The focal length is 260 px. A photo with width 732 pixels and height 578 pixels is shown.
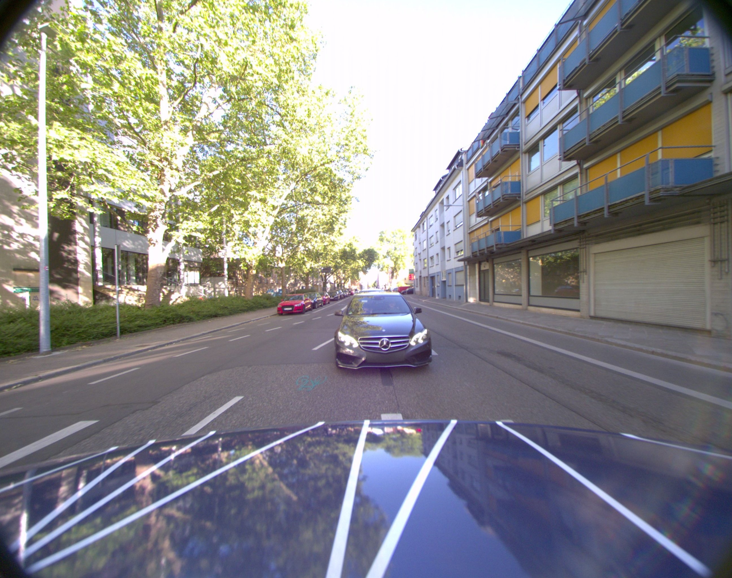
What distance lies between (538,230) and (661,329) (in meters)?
7.06

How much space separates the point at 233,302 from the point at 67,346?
1050 cm

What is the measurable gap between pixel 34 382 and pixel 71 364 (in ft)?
4.71

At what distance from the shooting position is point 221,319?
15026mm

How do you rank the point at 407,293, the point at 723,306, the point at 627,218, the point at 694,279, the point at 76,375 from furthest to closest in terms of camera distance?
the point at 407,293 > the point at 627,218 > the point at 694,279 > the point at 723,306 > the point at 76,375

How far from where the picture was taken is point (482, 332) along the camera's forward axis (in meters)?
9.42

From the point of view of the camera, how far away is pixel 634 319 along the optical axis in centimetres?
851

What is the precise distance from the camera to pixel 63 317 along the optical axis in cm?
828

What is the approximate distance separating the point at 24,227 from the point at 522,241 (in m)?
24.5

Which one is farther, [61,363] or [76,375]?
[61,363]

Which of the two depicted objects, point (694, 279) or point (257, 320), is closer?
point (694, 279)

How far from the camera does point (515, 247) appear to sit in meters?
13.8

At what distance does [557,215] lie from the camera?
983 cm

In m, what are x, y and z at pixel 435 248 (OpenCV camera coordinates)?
(8.90, -5.64, 33.53)

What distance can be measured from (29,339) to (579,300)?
1835 cm

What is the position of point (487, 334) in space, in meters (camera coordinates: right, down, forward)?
(4.28, 1.53, 9.21)

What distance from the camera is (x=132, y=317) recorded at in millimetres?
9904

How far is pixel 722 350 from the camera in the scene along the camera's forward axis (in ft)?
19.4

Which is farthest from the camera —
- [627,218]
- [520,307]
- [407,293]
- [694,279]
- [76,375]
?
[407,293]

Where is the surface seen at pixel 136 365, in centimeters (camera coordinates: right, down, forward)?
(-590, 187, 656)

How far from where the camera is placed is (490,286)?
18393 millimetres

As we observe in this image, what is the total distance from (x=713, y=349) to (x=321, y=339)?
10.1 metres

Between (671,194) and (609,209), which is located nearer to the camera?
(671,194)
